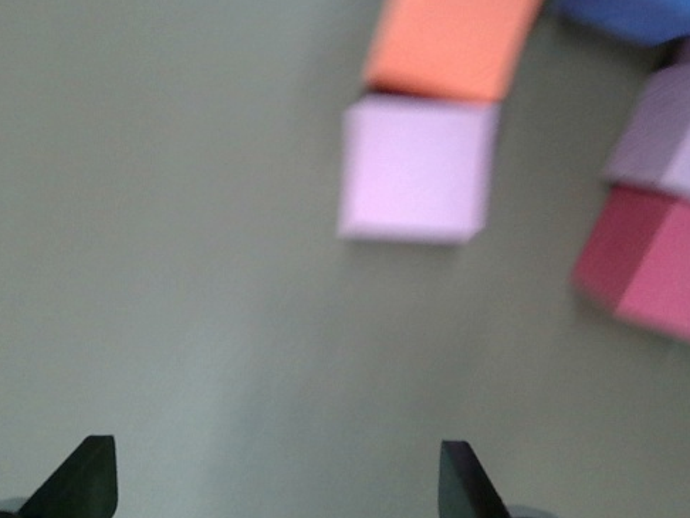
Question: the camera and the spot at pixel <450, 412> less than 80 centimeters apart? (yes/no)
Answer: yes

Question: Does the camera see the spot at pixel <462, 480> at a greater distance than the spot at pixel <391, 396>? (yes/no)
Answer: no

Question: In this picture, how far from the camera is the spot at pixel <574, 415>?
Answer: 35.3 centimeters

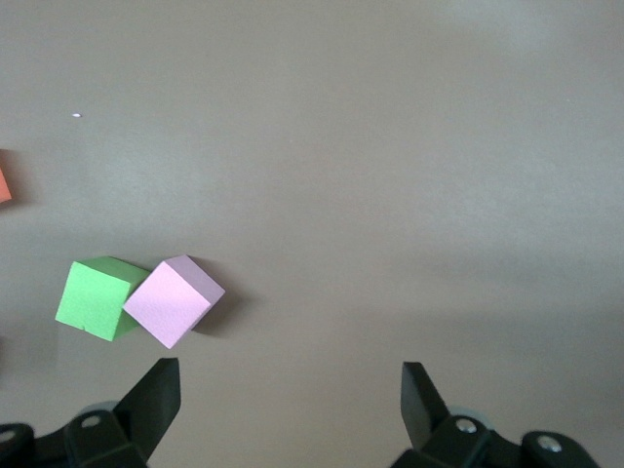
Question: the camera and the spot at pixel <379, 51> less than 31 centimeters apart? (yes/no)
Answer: no

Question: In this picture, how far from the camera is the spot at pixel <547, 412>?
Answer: 41.1 centimeters

